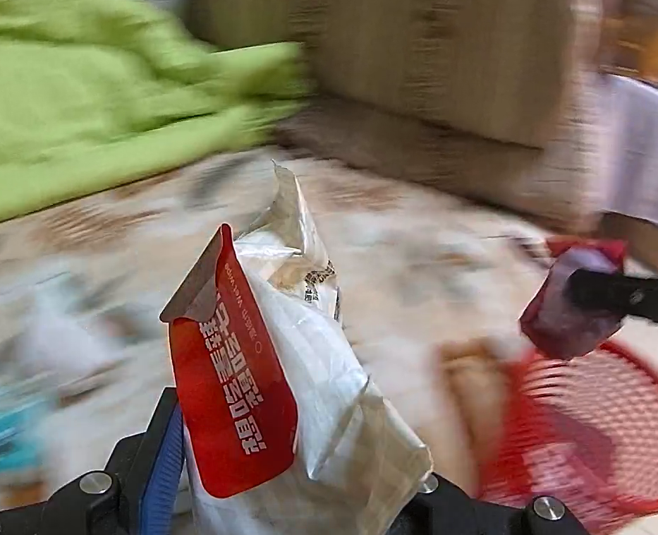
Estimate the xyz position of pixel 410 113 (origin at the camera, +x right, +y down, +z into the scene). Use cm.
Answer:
(14.5, -26.1, 70.7)

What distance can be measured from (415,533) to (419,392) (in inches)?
9.54

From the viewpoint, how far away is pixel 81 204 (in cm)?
50.4

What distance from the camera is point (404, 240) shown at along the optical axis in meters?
0.508

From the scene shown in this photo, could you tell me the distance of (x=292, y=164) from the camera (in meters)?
0.698

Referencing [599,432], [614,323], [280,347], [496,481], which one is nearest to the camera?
[280,347]

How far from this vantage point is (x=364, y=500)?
6.8 cm

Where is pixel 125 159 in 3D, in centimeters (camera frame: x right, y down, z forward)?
(-29.0, -16.2, 56.8)

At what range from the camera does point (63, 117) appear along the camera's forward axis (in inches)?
22.12

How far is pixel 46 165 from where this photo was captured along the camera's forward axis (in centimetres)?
49.5

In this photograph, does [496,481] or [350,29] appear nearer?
[496,481]

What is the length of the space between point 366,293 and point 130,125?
506 mm

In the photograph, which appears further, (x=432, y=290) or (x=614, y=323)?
(x=432, y=290)

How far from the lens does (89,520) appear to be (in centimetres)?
5.9

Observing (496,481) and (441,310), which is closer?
(496,481)

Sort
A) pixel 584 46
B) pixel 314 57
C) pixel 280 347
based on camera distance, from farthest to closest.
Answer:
pixel 314 57
pixel 584 46
pixel 280 347

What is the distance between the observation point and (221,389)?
0.304 ft

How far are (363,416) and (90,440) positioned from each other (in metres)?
0.222

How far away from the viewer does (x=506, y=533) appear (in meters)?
0.069

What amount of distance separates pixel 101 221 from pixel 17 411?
31.2cm

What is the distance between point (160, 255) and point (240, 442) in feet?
1.225

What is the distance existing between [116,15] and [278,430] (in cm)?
82.5

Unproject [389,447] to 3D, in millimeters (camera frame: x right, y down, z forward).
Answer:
(11, 31, 70)
